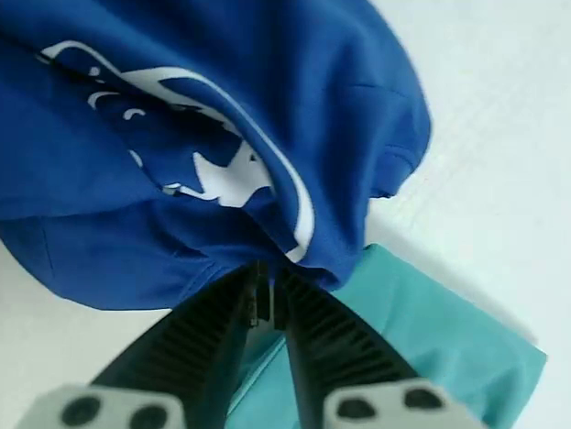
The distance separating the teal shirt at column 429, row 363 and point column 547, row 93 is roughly 13.8cm.
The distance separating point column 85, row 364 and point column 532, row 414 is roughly 26.1cm.
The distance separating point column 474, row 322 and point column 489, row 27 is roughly 13.5cm.
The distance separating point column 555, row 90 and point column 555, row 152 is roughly 3.0cm.
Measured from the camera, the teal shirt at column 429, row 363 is 18.7cm away.
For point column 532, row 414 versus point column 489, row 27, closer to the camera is point column 489, row 27.
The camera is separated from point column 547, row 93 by 19.5cm.
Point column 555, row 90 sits 19.5cm from the camera.
